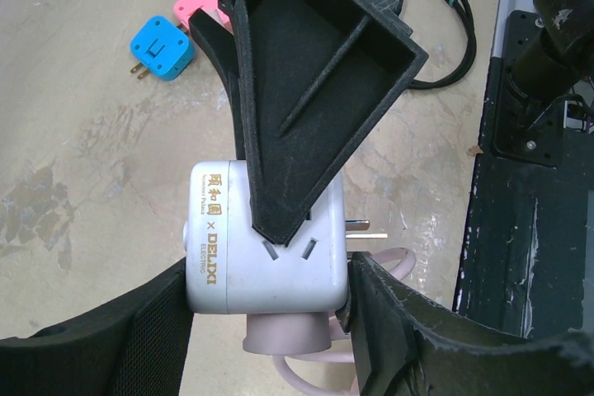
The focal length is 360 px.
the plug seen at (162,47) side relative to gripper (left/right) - left
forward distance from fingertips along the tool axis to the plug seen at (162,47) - 31 cm
